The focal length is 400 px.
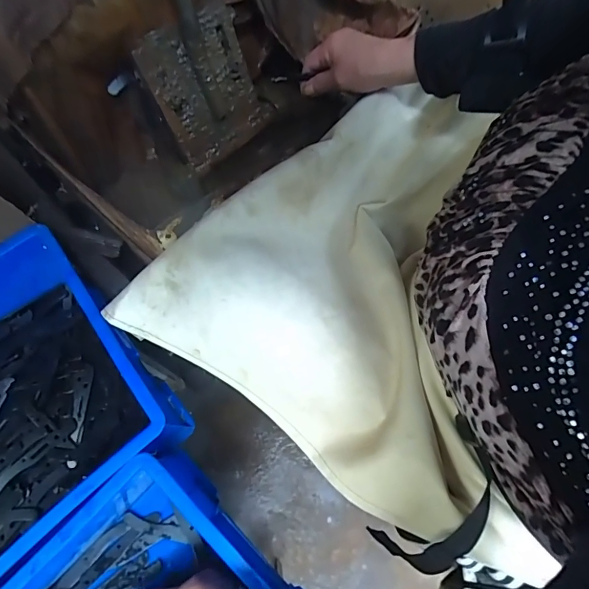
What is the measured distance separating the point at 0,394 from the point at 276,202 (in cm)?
43.1

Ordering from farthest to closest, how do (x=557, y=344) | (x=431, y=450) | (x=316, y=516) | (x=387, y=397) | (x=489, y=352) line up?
1. (x=316, y=516)
2. (x=387, y=397)
3. (x=431, y=450)
4. (x=489, y=352)
5. (x=557, y=344)

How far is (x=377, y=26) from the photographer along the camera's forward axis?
22.02 inches

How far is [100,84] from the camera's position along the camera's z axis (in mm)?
490

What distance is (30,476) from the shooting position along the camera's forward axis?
489mm

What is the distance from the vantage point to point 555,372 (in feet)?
0.529

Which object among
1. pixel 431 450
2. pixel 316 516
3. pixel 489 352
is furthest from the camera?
pixel 316 516

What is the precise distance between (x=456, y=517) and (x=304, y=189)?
1.101 ft

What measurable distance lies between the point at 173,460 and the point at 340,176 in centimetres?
38.8

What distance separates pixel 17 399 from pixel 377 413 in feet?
1.515

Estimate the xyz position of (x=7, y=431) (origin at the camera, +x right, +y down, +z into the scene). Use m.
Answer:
(-0.364, 0.174, 0.498)

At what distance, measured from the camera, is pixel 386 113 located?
0.478 meters

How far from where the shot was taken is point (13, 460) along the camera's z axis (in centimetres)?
48.6

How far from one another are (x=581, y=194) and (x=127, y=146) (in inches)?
22.82

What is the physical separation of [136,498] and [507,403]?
459 millimetres

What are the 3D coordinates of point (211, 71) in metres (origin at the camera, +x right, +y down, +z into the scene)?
(-0.109, -0.292, 0.516)

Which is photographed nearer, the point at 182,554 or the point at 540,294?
the point at 540,294

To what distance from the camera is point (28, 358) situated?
1.703ft

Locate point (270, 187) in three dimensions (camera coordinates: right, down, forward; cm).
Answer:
(-2.6, -11.3, 42.0)

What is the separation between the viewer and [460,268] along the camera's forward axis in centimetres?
21.2

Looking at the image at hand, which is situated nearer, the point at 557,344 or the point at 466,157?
the point at 557,344

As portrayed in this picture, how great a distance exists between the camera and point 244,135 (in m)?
0.619

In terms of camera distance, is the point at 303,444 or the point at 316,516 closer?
the point at 303,444
